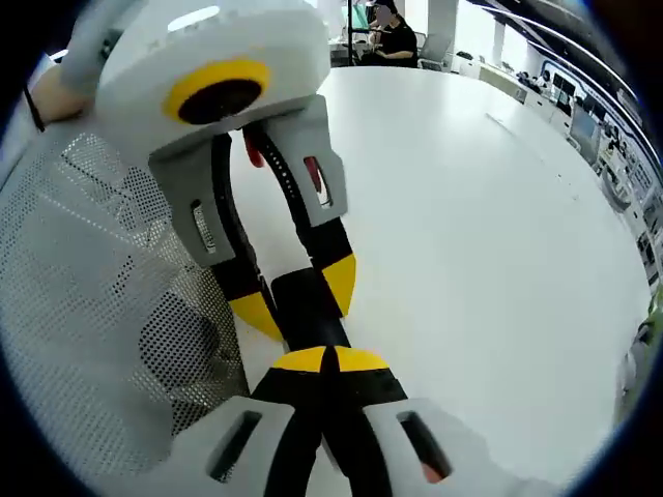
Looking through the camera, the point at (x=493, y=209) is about 19 centimeters away.
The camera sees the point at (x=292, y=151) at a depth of 9 centimeters.
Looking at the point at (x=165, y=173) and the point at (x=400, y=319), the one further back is the point at (x=400, y=319).
